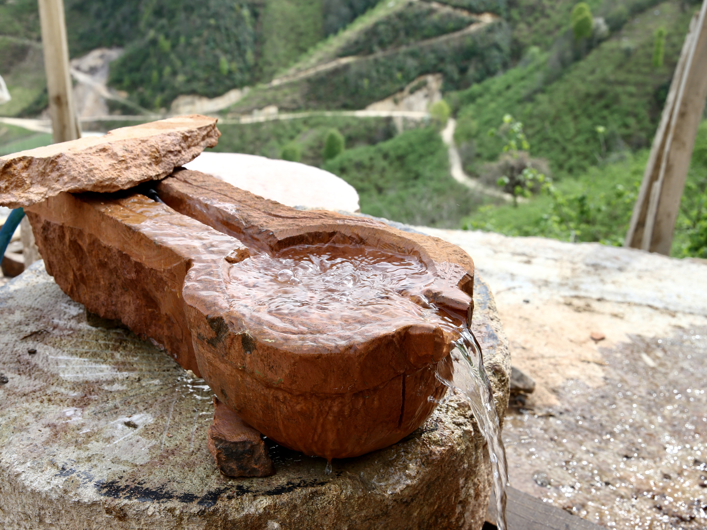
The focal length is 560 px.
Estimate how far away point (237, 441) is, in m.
1.248
